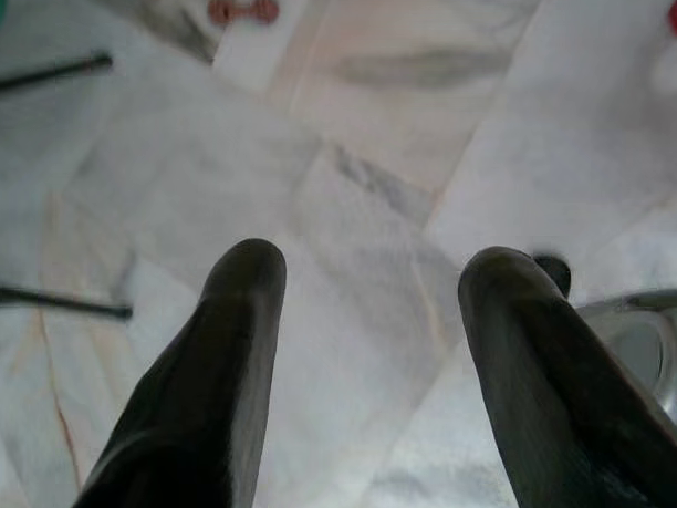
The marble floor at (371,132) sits 67.9 centimeters from the camera.
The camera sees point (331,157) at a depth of 69.2 centimeters.
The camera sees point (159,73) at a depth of 80.1 centimeters.
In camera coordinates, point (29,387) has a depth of 82.2 centimeters.
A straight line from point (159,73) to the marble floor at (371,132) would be 41.3 centimeters long.
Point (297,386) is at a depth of 70.0 centimeters.
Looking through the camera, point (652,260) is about 59.9 centimeters away.
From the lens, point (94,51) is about 85.0 centimeters away.
